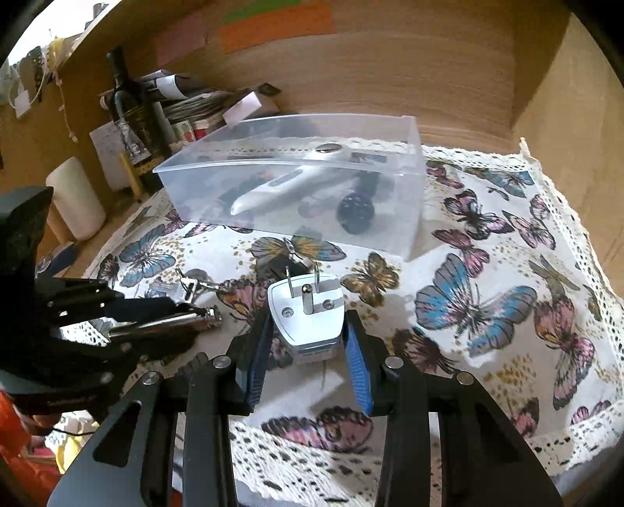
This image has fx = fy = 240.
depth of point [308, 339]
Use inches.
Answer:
3.9 inches
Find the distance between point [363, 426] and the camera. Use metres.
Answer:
0.101 metres
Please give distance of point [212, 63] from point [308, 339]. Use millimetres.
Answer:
507 millimetres
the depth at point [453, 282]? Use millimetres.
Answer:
155 millimetres
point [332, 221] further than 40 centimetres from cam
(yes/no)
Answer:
no
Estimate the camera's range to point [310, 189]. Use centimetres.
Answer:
16.7 centimetres
